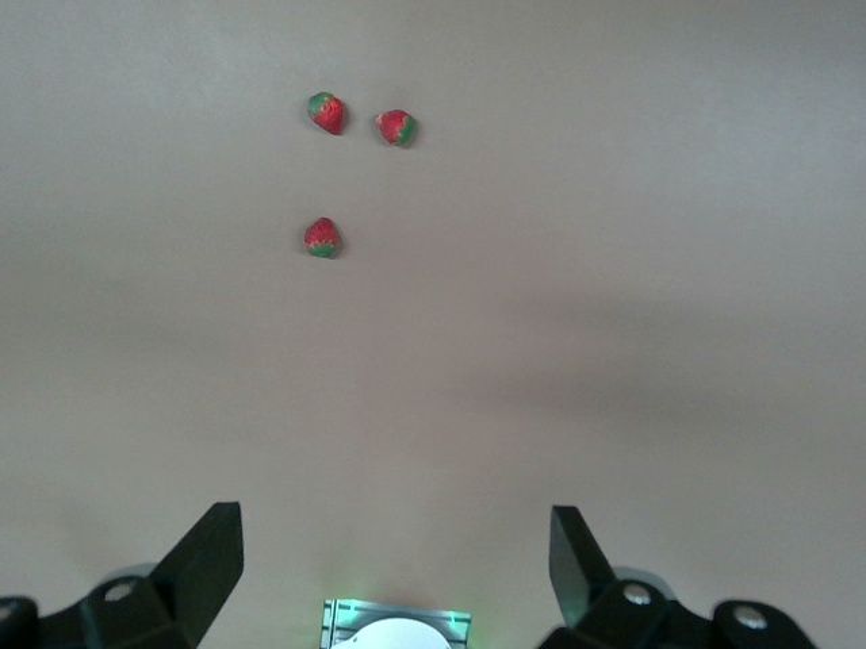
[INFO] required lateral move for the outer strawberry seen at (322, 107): left
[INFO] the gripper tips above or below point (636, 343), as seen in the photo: below
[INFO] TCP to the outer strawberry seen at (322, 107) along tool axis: 34 cm
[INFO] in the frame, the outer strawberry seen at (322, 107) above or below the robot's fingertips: above
